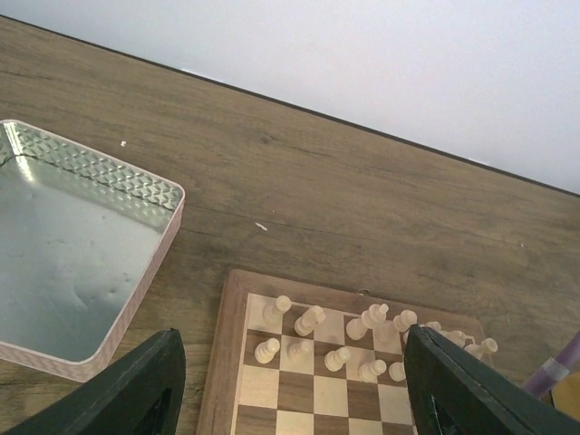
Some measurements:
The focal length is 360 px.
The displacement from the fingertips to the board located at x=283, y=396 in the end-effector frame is 9 mm left, 173 mm down and 124 mm forward.
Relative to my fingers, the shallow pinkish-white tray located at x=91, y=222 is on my left.
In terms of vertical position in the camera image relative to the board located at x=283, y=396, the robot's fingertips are further up.
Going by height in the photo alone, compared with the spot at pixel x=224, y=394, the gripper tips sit higher.
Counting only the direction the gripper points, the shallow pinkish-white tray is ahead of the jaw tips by 229 mm.
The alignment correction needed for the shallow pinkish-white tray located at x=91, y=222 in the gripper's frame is 191 mm left and 70 mm down.
